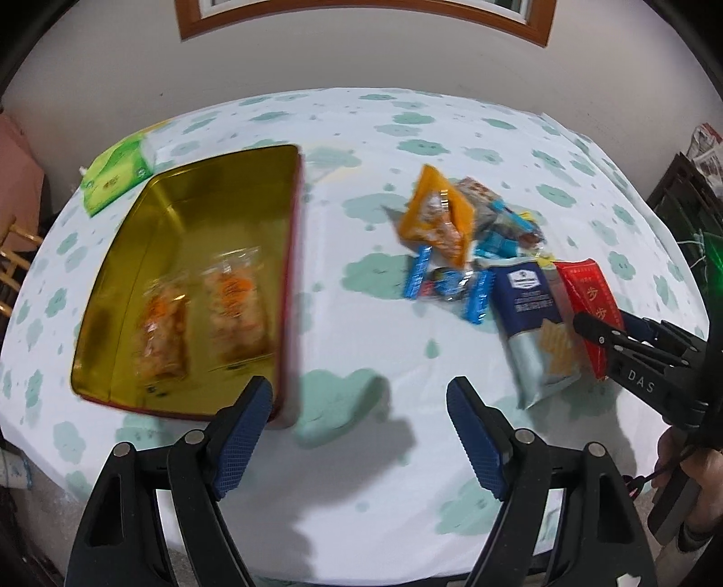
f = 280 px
measured depth of the gold tin located at (181, 253): 22.4 centimeters
pixel (425, 293) distance from lens: 20.4 centimeters
farther of pixel (306, 384) and pixel (451, 83): Pixel (451, 83)
depth to pixel (202, 410): 15.9 centimeters
